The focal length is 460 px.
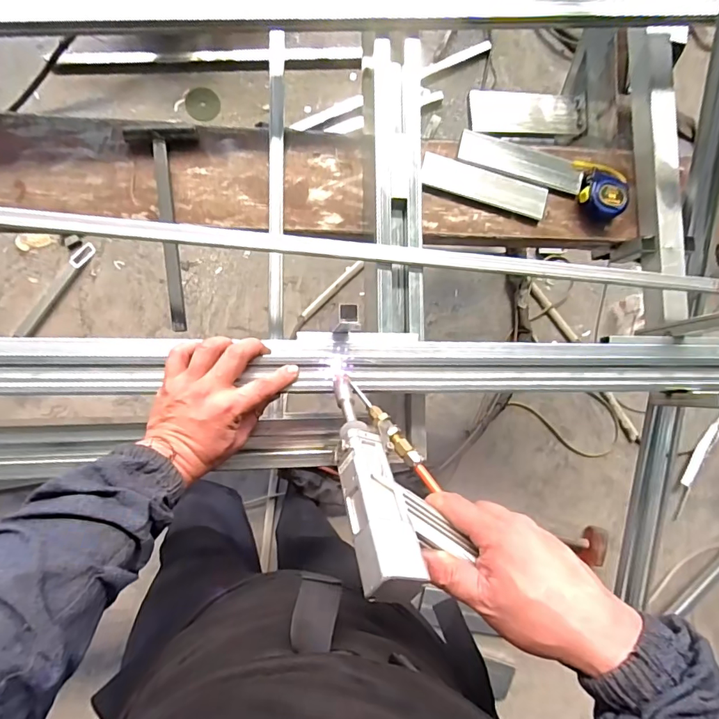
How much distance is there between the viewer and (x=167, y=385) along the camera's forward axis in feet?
1.484

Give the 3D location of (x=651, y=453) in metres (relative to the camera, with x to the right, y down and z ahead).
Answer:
(0.625, 0.202, 0.977)

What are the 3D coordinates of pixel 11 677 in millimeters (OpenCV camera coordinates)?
(-198, 181, 261)

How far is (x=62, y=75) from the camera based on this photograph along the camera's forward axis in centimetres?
118.7

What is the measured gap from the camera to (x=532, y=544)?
331mm

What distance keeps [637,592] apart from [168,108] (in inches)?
72.95

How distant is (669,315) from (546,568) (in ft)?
1.778

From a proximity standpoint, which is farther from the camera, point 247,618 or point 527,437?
point 527,437

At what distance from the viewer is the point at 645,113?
709 millimetres

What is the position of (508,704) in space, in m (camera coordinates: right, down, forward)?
(0.439, 1.015, 1.343)

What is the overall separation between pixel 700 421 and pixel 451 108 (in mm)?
1269

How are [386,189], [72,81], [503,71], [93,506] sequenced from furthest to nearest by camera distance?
[503,71]
[72,81]
[386,189]
[93,506]

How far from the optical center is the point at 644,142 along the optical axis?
71.1 cm

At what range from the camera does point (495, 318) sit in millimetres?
1414

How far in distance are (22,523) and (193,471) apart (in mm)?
138

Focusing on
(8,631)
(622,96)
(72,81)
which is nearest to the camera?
(8,631)

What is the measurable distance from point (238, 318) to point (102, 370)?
2.699ft

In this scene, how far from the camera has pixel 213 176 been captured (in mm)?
637

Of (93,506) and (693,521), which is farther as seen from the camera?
(693,521)

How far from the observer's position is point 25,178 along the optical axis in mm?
599

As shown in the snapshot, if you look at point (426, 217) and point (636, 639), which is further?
point (426, 217)

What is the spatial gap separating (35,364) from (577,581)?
0.518m

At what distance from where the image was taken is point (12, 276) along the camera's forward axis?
1.193m
